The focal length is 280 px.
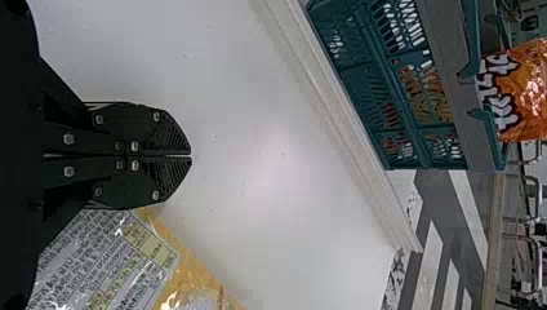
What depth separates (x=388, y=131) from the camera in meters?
0.404

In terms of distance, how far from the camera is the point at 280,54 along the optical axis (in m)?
0.301

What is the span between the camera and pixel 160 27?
0.210 metres

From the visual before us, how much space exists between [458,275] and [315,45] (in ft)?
15.005

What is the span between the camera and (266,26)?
0.286m

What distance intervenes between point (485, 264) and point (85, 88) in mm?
6669

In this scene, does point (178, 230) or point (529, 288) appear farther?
point (529, 288)

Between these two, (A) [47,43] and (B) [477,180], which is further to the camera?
(B) [477,180]

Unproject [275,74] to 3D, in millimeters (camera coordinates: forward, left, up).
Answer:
(296, 3, 84)

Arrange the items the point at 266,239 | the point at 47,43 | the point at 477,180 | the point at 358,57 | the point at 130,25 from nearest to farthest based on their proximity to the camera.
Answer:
1. the point at 47,43
2. the point at 130,25
3. the point at 266,239
4. the point at 358,57
5. the point at 477,180

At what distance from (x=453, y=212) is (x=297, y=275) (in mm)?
4043

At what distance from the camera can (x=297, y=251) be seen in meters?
0.315

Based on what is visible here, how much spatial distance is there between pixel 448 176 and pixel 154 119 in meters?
3.981

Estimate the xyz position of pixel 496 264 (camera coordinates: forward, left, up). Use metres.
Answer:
(5.144, -4.041, -2.045)

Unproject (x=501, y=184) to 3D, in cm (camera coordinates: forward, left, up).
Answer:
(587.7, -472.6, -64.1)

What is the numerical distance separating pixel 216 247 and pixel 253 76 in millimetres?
162

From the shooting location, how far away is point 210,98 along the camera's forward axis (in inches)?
9.47

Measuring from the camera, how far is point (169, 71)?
0.215 meters

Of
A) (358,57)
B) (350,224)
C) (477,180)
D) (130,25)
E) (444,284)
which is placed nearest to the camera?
(130,25)

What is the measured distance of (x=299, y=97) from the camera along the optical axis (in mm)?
323

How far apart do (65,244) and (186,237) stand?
79 millimetres

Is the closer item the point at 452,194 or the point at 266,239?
the point at 266,239

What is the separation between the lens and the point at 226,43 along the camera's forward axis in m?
0.253
